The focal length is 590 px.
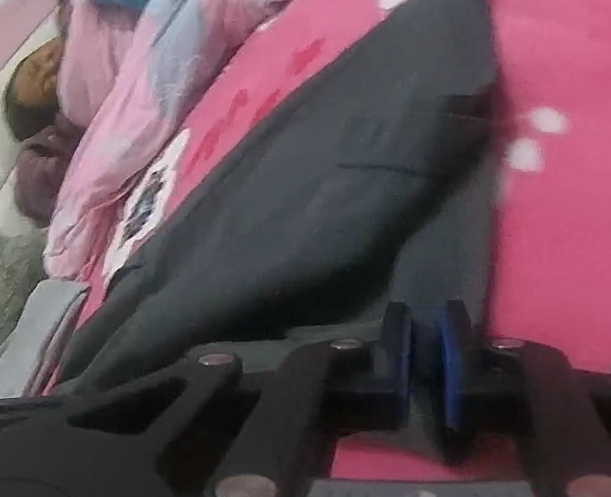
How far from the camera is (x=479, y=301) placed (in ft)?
0.570

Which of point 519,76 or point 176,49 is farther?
point 176,49

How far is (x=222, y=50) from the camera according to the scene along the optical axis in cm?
84.9

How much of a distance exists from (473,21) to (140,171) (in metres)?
0.727

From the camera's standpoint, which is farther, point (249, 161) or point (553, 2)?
point (249, 161)

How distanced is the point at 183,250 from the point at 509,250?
311 millimetres

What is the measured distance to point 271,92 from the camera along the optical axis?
570mm

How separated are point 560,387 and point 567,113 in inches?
5.20

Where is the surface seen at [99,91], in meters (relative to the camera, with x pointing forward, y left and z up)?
(1.131, 0.427, 0.301)

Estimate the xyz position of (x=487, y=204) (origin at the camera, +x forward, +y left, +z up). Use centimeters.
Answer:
(19.4, -6.1, 1.4)

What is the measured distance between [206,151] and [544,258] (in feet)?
1.789

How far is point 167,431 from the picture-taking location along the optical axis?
0.071 metres

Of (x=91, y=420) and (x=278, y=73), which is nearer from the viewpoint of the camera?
(x=91, y=420)

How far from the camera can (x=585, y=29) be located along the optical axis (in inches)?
7.64

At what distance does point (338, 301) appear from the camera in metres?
0.221

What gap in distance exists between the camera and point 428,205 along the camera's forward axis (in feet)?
0.709

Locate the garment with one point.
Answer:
(378, 163)

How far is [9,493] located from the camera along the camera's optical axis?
0.058m
